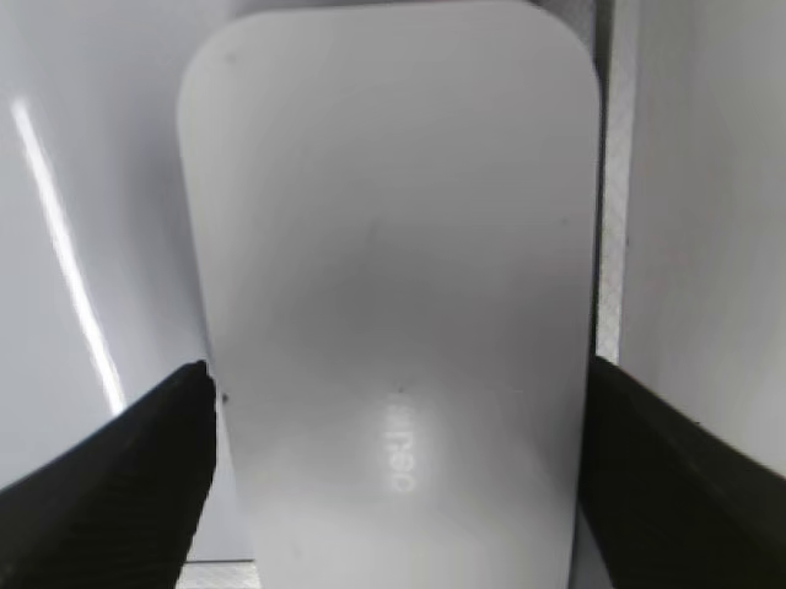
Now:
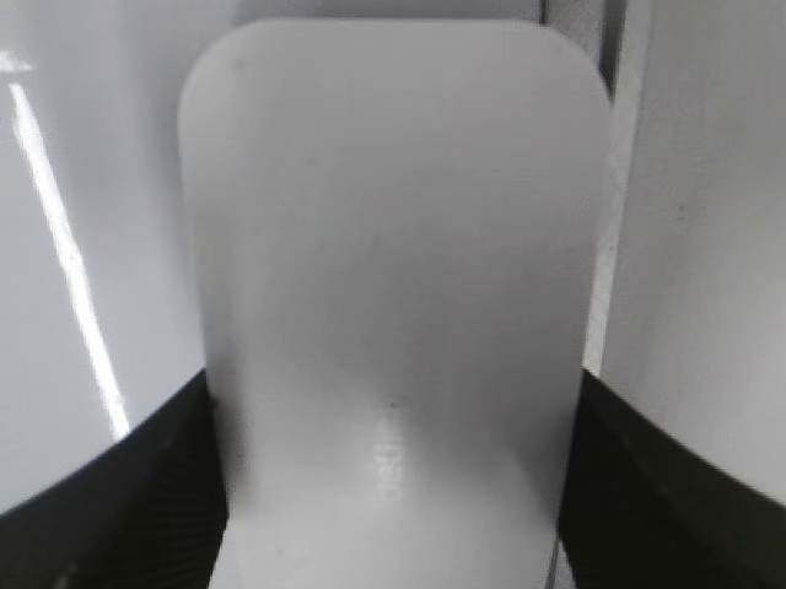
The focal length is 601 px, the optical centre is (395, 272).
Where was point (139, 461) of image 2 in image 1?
on the gripper
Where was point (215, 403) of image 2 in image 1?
on the gripper
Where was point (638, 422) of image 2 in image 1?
on the gripper
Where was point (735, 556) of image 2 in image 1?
on the gripper
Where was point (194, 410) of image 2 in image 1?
on the gripper
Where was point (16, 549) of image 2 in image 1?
on the gripper
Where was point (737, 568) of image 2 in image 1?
on the gripper
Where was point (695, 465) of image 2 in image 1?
on the gripper
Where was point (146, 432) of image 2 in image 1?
on the gripper
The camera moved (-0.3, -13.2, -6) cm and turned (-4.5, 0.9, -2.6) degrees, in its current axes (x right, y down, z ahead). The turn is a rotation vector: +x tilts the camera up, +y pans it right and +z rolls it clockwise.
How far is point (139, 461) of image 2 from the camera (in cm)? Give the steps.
Match in image 1: it moves with the camera, so can't triangulate
Estimated depth ≈ 8.2 cm
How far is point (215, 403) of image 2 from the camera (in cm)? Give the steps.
Match in image 1: it moves with the camera, so can't triangulate
Estimated depth ≈ 10.0 cm
